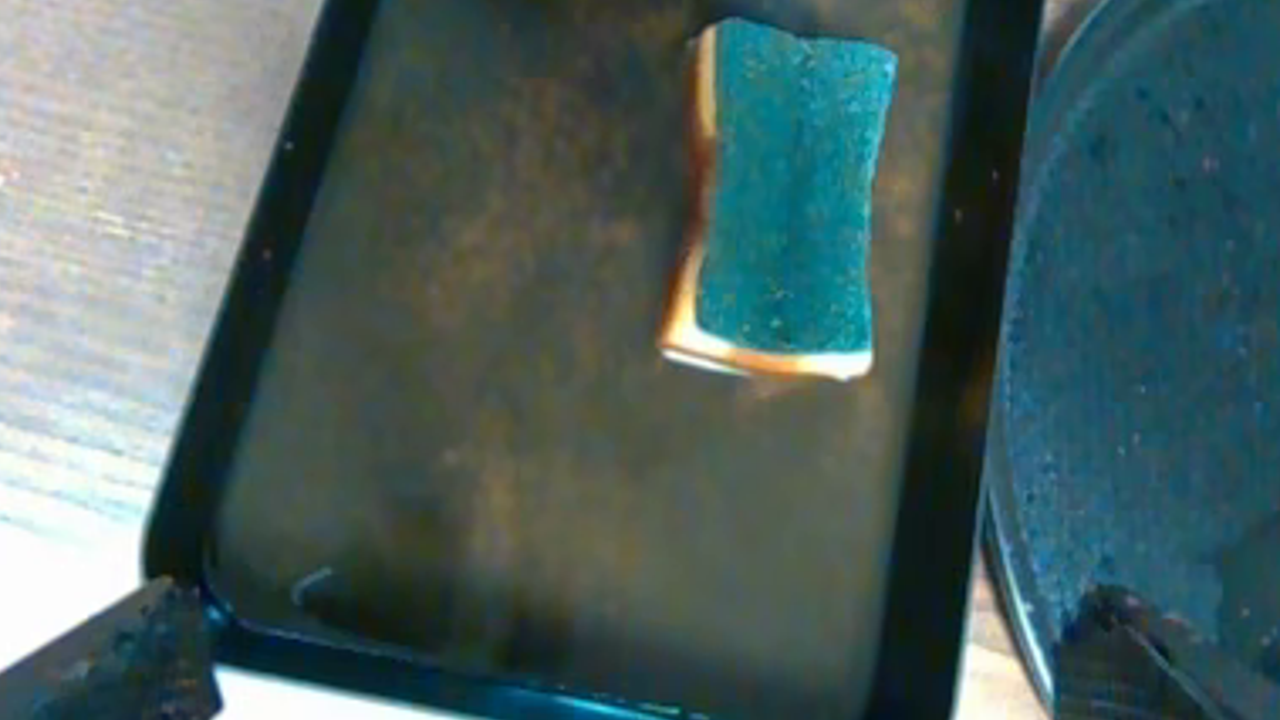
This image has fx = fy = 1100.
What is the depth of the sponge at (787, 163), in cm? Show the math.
Actual size ≈ 9.2 cm
Edges: (764, 372), (801, 40)
Size in the image = √((801 - 764)² + (372 - 40)²) = 334 px
Distance = focal length · actual size / size in the image = 1100 · 9.2 / 334 = 30.3 cm
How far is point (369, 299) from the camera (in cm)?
29.0
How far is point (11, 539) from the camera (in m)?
0.262
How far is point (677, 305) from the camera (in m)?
0.289
